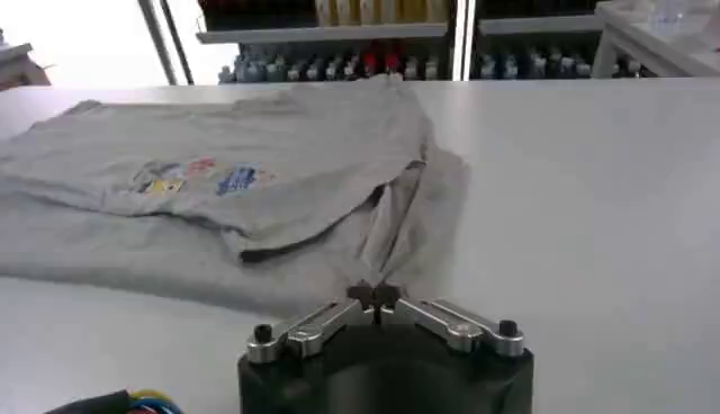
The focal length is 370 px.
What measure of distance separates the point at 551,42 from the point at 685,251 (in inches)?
50.04

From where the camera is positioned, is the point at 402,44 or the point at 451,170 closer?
the point at 451,170

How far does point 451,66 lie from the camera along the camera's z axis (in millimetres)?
1182

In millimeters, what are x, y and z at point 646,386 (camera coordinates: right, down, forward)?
(145, 88, 190)

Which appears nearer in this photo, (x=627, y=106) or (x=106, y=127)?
(x=627, y=106)

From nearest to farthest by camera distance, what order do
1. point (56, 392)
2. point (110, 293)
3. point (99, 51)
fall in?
point (56, 392)
point (110, 293)
point (99, 51)

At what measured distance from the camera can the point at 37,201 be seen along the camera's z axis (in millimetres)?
374

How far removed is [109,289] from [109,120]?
14.61 inches

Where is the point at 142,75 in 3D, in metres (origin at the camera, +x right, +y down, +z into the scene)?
(-1.343, -0.836, 2.231)

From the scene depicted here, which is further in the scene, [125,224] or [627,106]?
[627,106]

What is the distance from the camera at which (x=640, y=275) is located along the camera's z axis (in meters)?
0.25

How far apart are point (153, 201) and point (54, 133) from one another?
30.5cm

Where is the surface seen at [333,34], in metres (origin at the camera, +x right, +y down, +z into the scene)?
(-0.103, -0.599, 1.238)

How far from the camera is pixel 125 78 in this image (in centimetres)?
226.7

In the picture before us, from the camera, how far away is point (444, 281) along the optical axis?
0.25m

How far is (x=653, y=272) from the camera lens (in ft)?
0.81

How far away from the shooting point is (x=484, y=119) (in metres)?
0.45

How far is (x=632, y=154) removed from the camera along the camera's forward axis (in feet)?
1.19

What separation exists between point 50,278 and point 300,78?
48.28 inches

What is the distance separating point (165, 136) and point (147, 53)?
2.11m

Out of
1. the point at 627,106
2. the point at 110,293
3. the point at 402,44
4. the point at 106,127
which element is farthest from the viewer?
the point at 402,44

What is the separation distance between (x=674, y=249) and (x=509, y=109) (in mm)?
258

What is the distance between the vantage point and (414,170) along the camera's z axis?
350 millimetres
